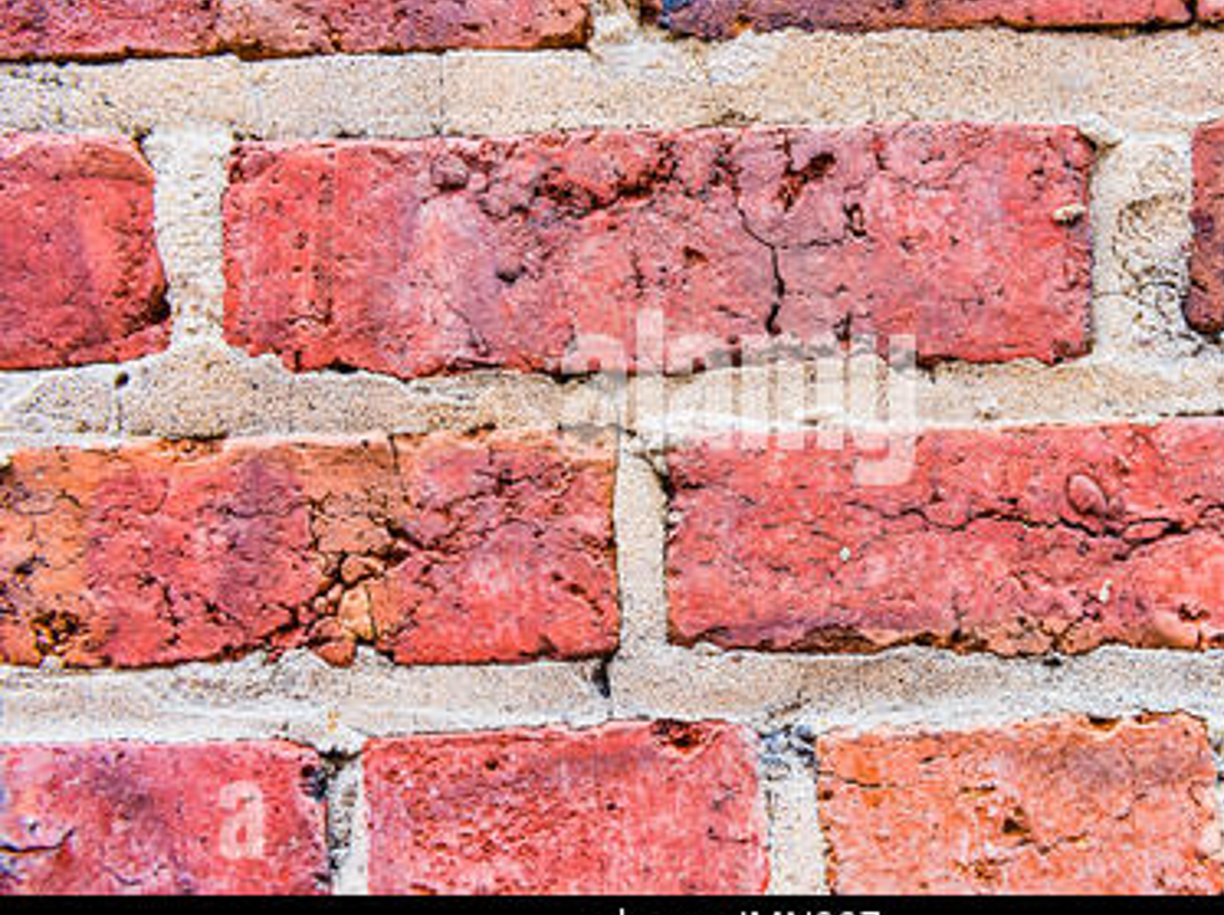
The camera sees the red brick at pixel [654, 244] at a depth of 0.337 m.
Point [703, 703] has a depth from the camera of 0.348 m.
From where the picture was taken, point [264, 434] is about 0.343 m away.
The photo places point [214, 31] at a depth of 0.338 m.
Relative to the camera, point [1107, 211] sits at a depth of 0.340 m.
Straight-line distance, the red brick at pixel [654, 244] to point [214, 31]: 0.122 m.
